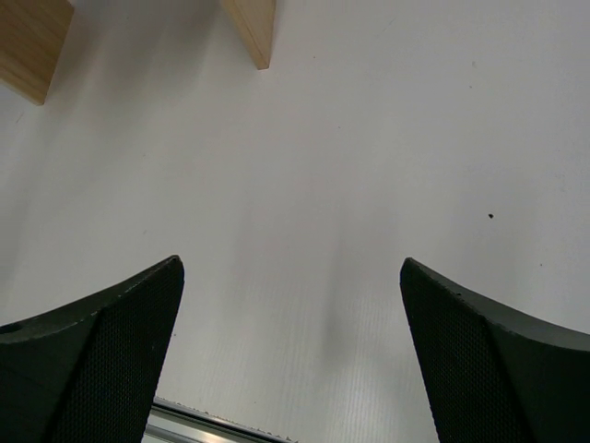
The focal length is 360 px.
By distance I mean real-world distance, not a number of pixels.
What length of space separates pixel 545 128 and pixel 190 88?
409mm

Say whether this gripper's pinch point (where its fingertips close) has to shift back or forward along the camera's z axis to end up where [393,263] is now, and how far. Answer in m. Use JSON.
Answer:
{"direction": "forward", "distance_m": 0.186}

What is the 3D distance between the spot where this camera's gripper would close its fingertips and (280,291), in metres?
0.217

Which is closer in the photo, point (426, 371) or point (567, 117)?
point (426, 371)

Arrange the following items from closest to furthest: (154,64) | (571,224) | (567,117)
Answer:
(571,224), (567,117), (154,64)

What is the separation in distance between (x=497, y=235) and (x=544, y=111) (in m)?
0.130

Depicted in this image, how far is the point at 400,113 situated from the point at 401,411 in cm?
28.3

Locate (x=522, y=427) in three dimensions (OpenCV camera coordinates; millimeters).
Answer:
(45, 42, 72)

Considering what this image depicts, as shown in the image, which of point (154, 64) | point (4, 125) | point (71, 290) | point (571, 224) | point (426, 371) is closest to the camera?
point (426, 371)

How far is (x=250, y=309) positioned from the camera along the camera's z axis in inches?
14.31

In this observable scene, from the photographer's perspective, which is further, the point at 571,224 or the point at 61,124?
the point at 61,124

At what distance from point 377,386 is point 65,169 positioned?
48.8 centimetres

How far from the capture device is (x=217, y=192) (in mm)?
416

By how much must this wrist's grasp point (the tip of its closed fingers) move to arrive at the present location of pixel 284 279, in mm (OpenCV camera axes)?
(-9, 40, 213)

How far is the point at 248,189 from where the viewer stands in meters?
0.404

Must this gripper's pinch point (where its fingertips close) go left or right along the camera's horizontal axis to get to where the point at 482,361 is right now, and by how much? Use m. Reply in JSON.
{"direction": "right", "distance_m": 0.046}

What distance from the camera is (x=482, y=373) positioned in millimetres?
83

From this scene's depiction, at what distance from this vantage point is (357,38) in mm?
422

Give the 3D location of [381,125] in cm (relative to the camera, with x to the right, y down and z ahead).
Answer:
(8.9, -10.0, 38.0)

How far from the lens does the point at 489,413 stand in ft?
0.260

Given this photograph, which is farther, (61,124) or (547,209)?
(61,124)

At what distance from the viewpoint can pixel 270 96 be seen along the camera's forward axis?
434mm

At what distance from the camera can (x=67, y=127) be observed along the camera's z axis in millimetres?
528

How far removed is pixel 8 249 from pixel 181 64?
13.68 inches

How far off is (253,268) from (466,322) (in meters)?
0.299

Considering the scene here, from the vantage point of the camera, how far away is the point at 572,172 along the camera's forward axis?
31.4 centimetres

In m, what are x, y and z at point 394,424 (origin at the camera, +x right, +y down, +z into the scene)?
(0.081, 0.169, 0.298)
